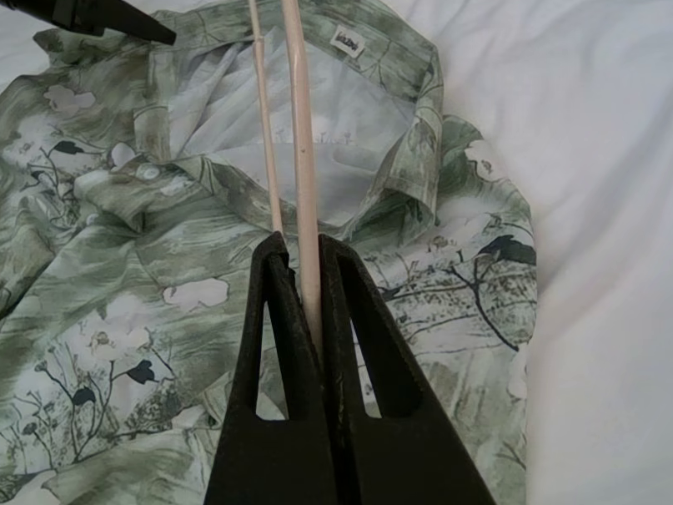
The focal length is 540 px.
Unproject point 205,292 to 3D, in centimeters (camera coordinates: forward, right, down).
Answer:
(31.6, -7.9, 2.4)

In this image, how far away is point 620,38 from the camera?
1.156 ft

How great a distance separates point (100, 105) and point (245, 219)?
8.24 inches

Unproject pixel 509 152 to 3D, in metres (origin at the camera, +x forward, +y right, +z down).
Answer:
(0.324, 0.097, -0.057)

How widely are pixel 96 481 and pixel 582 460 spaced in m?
0.221

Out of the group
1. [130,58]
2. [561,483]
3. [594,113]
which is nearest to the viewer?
[561,483]

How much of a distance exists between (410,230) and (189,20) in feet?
0.918

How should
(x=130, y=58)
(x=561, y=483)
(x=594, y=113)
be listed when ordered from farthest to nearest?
(x=130, y=58)
(x=594, y=113)
(x=561, y=483)

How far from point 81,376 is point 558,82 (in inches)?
13.17

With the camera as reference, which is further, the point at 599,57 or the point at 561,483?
the point at 599,57

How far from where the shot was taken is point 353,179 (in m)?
0.324

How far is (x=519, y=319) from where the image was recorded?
0.243 m

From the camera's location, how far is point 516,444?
0.225 m

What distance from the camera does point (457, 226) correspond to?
0.295 metres

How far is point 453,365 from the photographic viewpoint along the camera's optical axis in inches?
9.60

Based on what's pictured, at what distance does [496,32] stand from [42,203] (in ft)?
1.148

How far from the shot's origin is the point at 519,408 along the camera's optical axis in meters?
0.229

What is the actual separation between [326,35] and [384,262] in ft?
0.688

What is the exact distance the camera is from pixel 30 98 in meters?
0.440

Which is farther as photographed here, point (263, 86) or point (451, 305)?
point (263, 86)

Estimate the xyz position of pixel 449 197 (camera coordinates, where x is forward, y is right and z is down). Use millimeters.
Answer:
(307, 60, -30)

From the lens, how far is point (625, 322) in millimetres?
254

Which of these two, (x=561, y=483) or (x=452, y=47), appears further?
(x=452, y=47)
